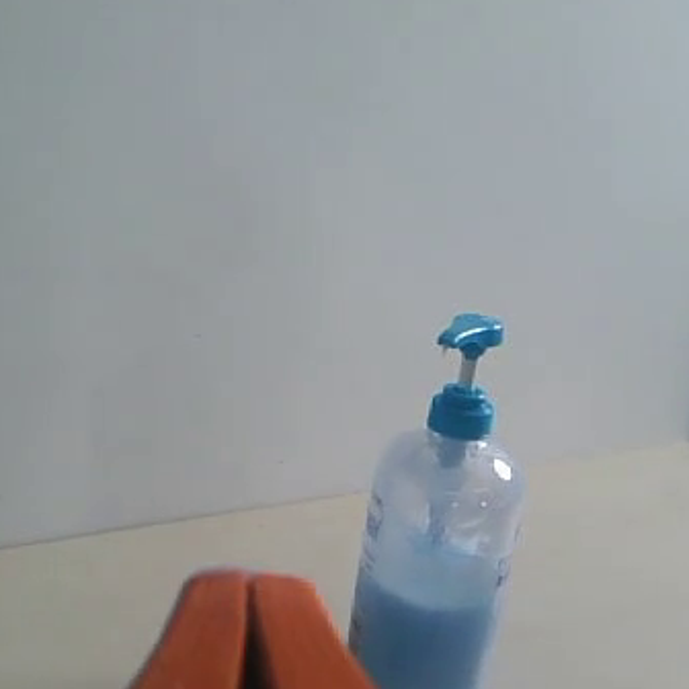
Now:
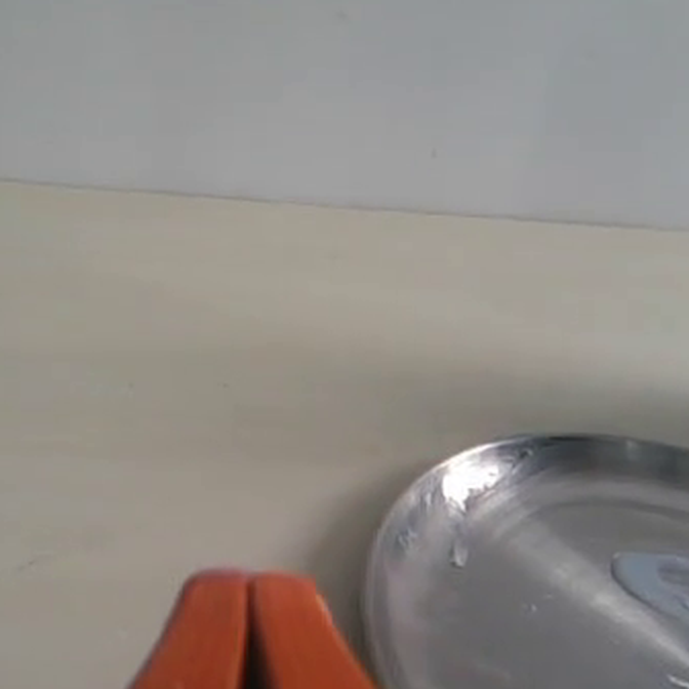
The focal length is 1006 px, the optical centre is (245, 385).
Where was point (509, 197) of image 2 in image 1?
[88, 519]
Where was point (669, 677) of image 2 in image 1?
out of view
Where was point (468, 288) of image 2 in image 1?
[61, 625]
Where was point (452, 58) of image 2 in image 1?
[10, 424]
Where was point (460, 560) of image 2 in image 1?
out of view
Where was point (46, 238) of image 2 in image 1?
out of view
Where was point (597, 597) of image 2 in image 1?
out of view
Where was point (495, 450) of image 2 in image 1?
out of view
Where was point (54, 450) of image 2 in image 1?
out of view
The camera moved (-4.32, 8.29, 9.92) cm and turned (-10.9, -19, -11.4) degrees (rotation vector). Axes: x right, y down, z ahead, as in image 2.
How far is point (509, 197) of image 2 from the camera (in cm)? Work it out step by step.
Same point in image 1: (88, 519)
Lens distortion: small
Corrected for the turn = (88, 519) rotated by (10.9, 19, 11.4) degrees = (419, 326)
Parallax in y = 326 - 197 = 129 px
Pixels from centre = 326 - 385 = -59 px
Depth = (focal length · move down - pixels from centre · move ahead) / parallax = (1006 · 8.29 - (-59) · 9.92) / 129 = (8339.74 - (-585.28)) / 129 = 8925.02 / 129 = 69.2 cm
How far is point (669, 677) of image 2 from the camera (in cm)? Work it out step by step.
Same point in image 1: out of view, so can't triangulate
Depth by eye ≈ 35.6 cm
